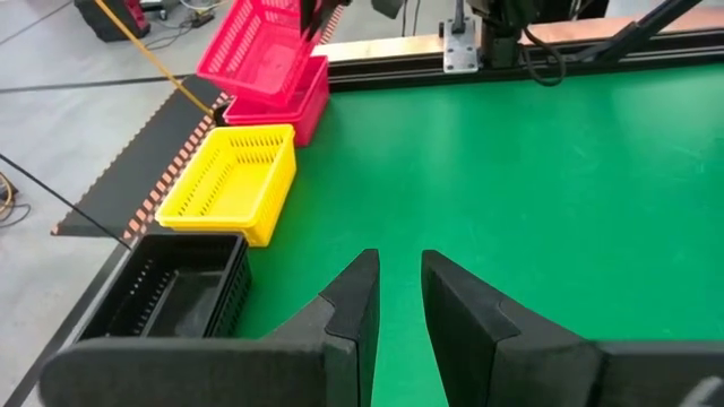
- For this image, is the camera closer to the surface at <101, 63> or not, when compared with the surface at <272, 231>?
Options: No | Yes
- No
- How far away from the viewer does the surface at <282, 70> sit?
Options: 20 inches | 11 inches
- 20 inches
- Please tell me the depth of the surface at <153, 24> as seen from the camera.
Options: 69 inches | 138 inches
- 138 inches
